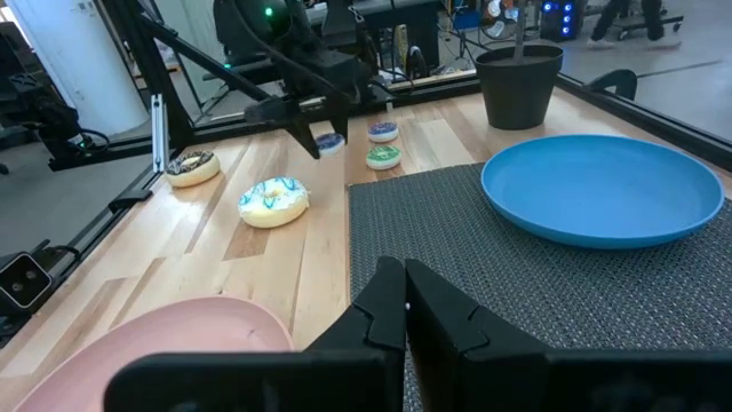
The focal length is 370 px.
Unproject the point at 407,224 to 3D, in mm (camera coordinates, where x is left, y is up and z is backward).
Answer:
(-44, -15, -397)

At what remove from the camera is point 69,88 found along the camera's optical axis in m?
2.934

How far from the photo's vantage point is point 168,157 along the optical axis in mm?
721

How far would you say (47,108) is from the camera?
72.9 cm

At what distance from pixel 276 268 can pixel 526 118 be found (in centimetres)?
41.6

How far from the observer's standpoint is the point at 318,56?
0.451 meters

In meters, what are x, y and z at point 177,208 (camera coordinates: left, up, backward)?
(0.263, 0.002, -0.522)

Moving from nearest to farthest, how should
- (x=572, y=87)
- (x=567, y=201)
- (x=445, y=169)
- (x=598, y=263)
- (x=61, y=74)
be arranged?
(x=598, y=263) < (x=567, y=201) < (x=445, y=169) < (x=572, y=87) < (x=61, y=74)

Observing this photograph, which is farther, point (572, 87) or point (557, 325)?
point (572, 87)

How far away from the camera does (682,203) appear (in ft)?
1.105

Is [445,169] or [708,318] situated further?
[445,169]

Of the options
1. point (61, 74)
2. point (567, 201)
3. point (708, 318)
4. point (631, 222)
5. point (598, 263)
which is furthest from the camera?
point (61, 74)

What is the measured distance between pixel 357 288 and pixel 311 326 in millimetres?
52

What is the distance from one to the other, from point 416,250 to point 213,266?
21.2 centimetres

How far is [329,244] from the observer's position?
15.34 inches

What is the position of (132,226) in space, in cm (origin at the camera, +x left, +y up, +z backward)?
(31.5, -2.1, -50.1)

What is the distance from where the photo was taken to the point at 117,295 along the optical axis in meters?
0.375

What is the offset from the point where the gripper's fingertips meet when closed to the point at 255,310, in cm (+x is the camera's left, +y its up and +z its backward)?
(9.7, -6.0, -18.4)

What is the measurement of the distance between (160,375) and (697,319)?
12.92 inches

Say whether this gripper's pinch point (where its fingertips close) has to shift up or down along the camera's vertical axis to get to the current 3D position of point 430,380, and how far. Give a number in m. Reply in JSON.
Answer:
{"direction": "down", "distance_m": 0.017}

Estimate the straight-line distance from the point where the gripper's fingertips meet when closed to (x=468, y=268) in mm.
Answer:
234

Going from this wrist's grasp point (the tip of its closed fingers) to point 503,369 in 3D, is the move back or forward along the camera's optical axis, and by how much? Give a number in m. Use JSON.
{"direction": "back", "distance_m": 0.063}

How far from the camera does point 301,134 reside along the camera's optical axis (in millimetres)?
486

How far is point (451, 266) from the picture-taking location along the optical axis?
1.095ft

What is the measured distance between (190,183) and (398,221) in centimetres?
35.6

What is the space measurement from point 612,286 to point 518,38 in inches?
17.08
